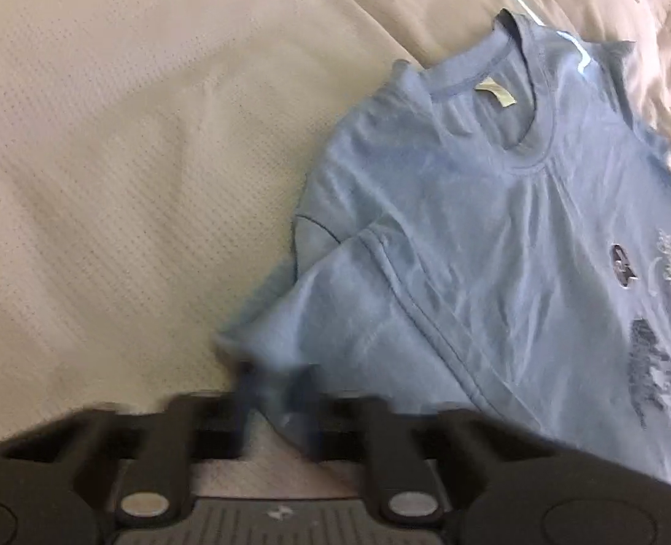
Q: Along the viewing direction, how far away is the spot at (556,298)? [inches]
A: The depth is 9.7 in.
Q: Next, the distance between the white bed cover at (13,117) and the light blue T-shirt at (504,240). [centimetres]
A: Straight line: 25.6 cm.
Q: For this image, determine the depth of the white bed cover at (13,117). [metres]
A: Somewhere near 0.158 m.
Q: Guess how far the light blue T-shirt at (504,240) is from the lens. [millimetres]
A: 243 mm or so.
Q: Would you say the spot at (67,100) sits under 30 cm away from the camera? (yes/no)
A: yes
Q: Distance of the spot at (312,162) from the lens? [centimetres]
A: The depth is 21.1 cm.
